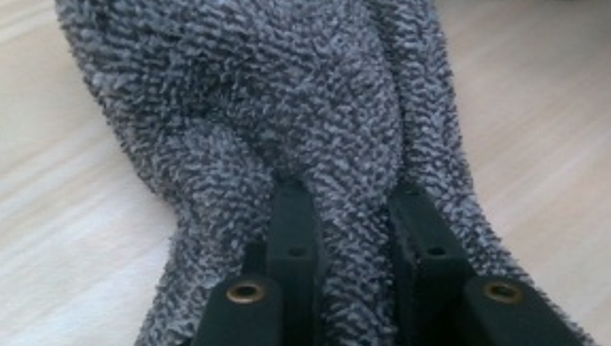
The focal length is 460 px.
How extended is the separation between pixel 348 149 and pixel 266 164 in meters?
0.017

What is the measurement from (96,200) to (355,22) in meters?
0.079

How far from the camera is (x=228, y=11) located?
0.089m

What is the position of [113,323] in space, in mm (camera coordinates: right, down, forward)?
(-47, 37, 111)

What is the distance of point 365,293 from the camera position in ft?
0.275

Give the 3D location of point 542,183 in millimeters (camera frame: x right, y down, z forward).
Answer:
(72, 3, 140)

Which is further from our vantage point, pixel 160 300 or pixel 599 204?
pixel 599 204

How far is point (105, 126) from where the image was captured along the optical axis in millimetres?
127

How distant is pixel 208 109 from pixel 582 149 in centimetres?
12.1

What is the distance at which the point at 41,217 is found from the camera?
0.117 meters

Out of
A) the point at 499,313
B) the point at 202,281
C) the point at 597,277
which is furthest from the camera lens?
the point at 597,277

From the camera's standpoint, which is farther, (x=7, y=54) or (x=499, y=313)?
(x=7, y=54)

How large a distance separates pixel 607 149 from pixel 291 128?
0.114m

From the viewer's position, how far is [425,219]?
0.084m

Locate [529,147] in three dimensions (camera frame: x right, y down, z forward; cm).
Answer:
(7.0, -0.8, 14.4)

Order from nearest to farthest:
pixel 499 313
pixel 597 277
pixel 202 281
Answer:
1. pixel 499 313
2. pixel 202 281
3. pixel 597 277

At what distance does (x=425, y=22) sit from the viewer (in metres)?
0.113

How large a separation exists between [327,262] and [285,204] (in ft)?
0.044

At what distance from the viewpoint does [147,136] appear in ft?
0.284

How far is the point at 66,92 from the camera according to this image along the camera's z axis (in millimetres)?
129

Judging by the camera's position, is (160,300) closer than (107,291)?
Yes

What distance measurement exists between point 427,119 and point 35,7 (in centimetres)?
11.8

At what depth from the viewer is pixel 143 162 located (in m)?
0.090
